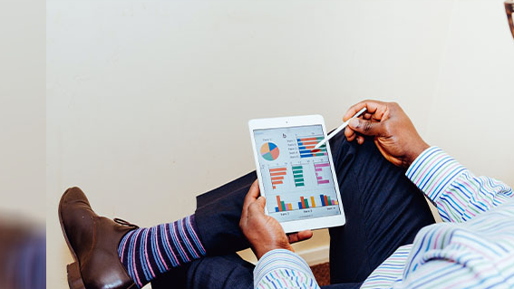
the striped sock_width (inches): 3
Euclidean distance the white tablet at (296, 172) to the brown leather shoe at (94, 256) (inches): 16
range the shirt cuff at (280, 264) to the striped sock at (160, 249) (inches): 10
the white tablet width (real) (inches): 6
